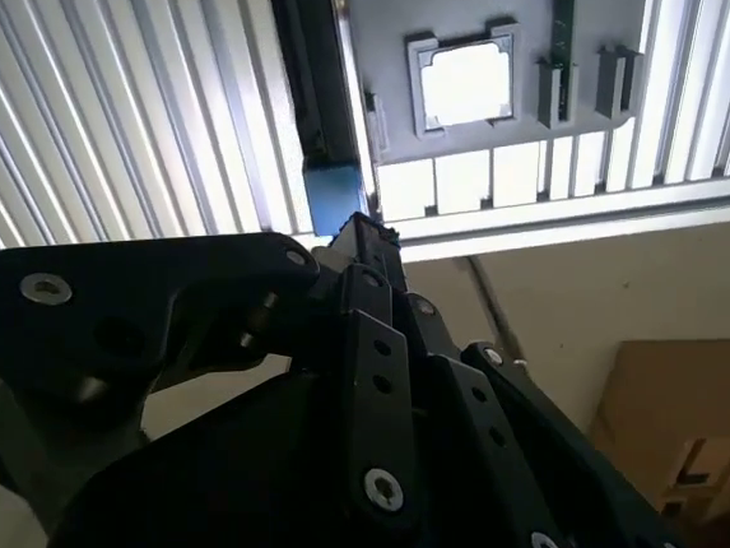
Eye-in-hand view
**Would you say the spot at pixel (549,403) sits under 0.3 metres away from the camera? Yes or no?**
Yes

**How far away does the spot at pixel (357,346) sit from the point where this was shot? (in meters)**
0.091 metres

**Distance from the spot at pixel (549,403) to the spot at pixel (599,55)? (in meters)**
0.259 metres

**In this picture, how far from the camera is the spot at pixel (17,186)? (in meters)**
0.339 metres

